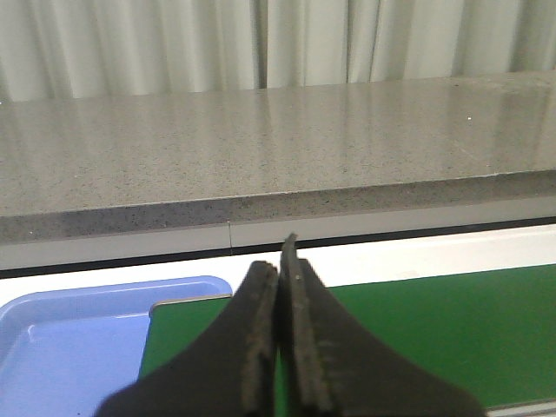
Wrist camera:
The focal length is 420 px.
> Compute the depth of the point at [208, 222] in camera coordinates. Answer in inches. No need to be exact. Leave out the unit.
23
> How much further away from here is the point at [269, 67] than the point at [539, 171] in inches? No need to be exact. Leave out the unit.
20
> Check whether the distance from the camera to the point at [59, 73] is below 80 inches. (Y/N)
Y
> Could you check if the point at [252, 215] is closer to the camera than 10 inches? (Y/N)
N
> Please report the distance between the lens and the point at [443, 377]. Answer in inches. No need to be exact. Leave out the unit.
13
> What's the camera's distance to the point at [471, 153] in inches? No need to be exact. Leave out the unit.
26
> How far is the point at [59, 73] away from the point at [443, 377] in inches? No need to be exact. Leave out the unit.
43
